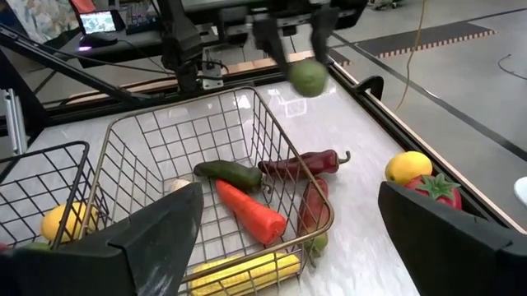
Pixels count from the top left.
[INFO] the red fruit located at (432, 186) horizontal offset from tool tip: right: 18 centimetres
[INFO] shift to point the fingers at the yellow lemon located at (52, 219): left: 30 centimetres, then down: 16 centimetres
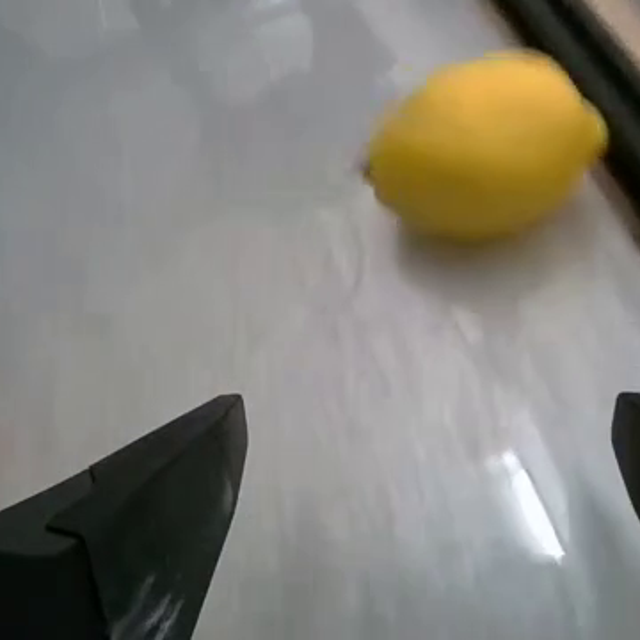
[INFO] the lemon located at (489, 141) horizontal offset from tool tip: right: 2 centimetres
